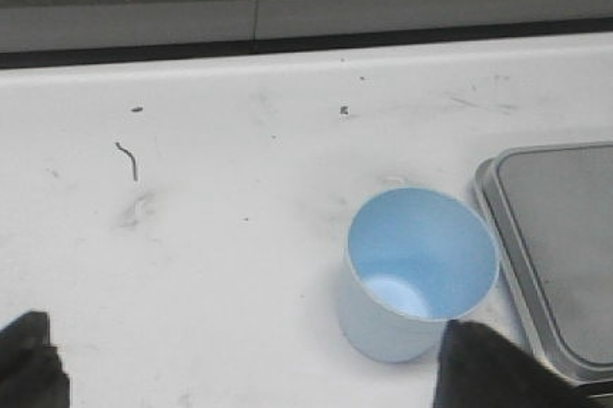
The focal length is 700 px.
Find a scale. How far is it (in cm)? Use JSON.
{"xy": [606, 226], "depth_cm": 41.0}
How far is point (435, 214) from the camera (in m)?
0.374
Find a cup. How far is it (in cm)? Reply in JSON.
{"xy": [422, 258], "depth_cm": 39.9}
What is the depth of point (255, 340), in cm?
39.8
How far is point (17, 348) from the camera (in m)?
0.095
